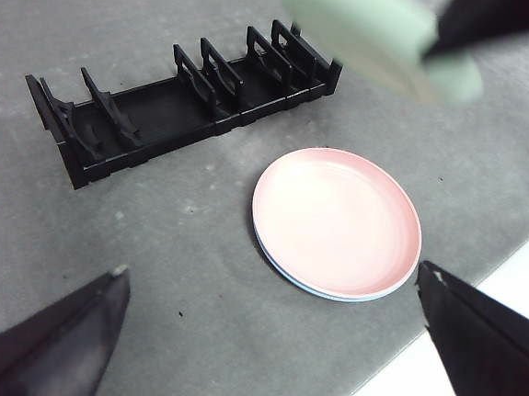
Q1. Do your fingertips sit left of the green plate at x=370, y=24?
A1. yep

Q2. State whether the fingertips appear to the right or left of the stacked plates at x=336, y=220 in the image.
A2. left

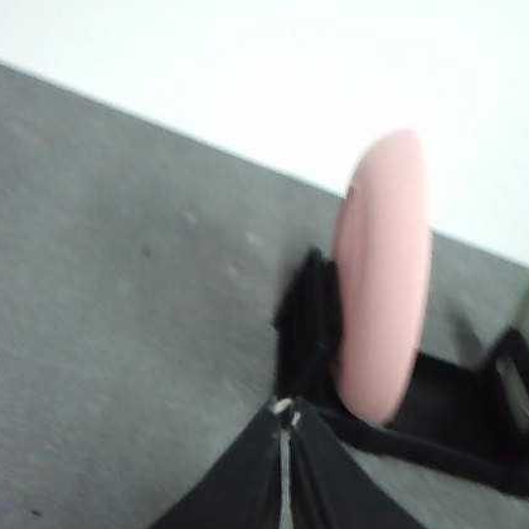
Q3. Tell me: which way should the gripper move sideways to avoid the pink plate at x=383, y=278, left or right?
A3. left

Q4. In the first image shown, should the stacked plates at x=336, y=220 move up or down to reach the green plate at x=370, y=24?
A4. up

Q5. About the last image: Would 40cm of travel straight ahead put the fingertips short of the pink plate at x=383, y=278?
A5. nope

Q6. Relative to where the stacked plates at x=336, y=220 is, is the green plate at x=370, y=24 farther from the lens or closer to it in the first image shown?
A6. closer

